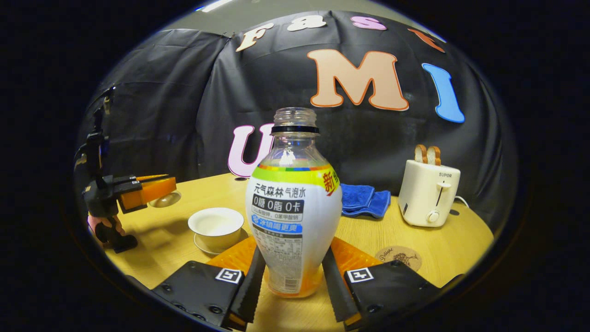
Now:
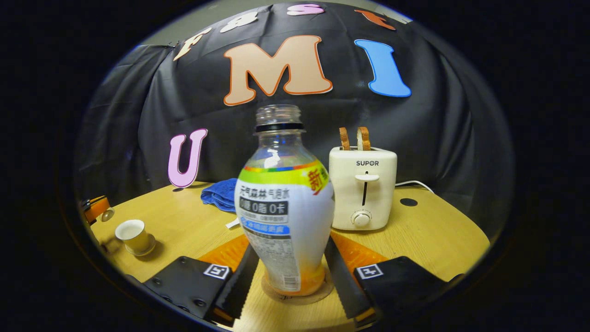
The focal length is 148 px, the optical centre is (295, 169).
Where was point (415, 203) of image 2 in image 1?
[458, 213]
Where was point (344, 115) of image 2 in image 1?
[414, 133]
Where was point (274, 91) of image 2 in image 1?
[361, 101]
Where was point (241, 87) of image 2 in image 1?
[329, 91]
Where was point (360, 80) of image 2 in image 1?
[429, 103]
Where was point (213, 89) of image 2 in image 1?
[294, 88]
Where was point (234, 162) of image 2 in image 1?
hidden
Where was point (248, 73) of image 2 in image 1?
[335, 79]
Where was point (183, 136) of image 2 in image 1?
[251, 128]
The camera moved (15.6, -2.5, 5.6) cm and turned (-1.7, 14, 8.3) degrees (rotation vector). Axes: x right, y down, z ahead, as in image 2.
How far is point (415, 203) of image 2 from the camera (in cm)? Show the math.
Match in image 1: (458, 213)
Lens distortion: too large to triangulate
Depth ≈ 32.5 cm
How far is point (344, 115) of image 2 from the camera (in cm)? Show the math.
Match in image 1: (414, 133)
Lens distortion: too large to triangulate
Depth ≈ 45.3 cm
